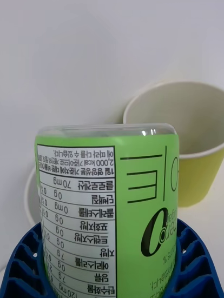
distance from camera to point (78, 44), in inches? The camera is 12.7 in from point (78, 44).
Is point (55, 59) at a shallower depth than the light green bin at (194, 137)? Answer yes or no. Yes
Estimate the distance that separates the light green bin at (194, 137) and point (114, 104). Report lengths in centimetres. Around 20.2 cm, point to point.
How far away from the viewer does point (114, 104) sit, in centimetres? It's roughly 42.6 cm from the lens.
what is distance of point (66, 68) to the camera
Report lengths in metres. Its depth is about 0.333 m.
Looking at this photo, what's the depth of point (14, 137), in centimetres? Its depth is about 34.2 cm.
